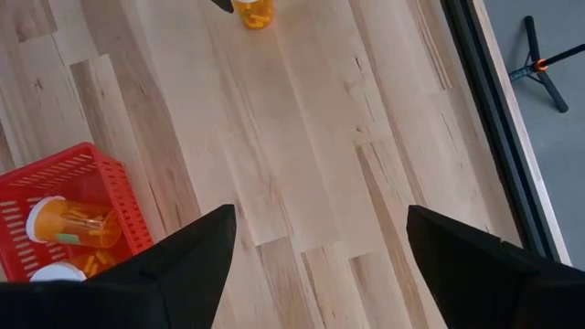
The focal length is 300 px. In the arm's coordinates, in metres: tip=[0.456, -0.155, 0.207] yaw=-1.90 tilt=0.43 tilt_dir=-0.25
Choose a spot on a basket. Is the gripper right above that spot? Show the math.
Basket: pixel (79, 175)
Where the gripper would land: (313, 196)
Offset right in the picture ≈ -0.248 m
Offset up in the picture ≈ 0.021 m
Picture right, in the arm's axes = (cos(yaw), sin(yaw)) = (cos(-1.90), sin(-1.90)) = (-0.323, -0.946)
Picture up, in the arm's axes = (-sin(yaw), cos(yaw)) = (0.946, -0.323)
Move = offset right * picture right + offset up * picture up = -0.248 * (-0.323, -0.946) + 0.021 * (0.946, -0.323) = (0.100, 0.228) m
New position = tip + move = (0.456, -0.155) + (0.100, 0.228) = (0.556, 0.073) m
Distance to move = sqrt(0.100^2 + 0.228^2) = 0.249 m
Lined up (within 0.02 m)? 0.249 >= 0.02, so no
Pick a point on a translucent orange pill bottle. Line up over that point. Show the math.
Translucent orange pill bottle: pixel (259, 14)
Where the gripper would land: (313, 196)
Offset right in the picture ≈ -0.057 m
Offset up in the picture ≈ 0.189 m
Picture right, in the arm's axes = (cos(yaw), sin(yaw)) = (cos(-1.90), sin(-1.90)) = (-0.323, -0.946)
Picture up, in the arm's axes = (-sin(yaw), cos(yaw)) = (0.946, -0.323)
Move = offset right * picture right + offset up * picture up = -0.057 * (-0.323, -0.946) + 0.189 * (0.946, -0.323) = (0.197, -0.007) m
New position = tip + move = (0.456, -0.155) + (0.197, -0.007) = (0.653, -0.162) m
Distance to move = sqrt(0.197^2 + (-0.007)^2) = 0.197 m
Lined up before moving (within 0.02 m)? 0.197 >= 0.02, so no
